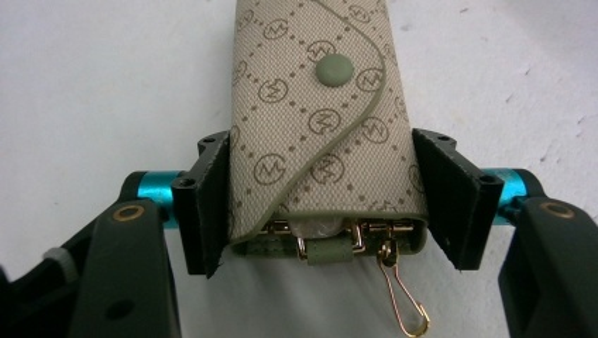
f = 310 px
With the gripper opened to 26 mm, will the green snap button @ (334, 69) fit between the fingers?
yes
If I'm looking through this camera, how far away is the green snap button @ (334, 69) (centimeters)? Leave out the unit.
8.5
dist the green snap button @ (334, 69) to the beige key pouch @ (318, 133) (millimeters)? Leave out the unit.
19
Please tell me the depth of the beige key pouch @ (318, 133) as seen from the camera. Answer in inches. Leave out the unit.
3.2
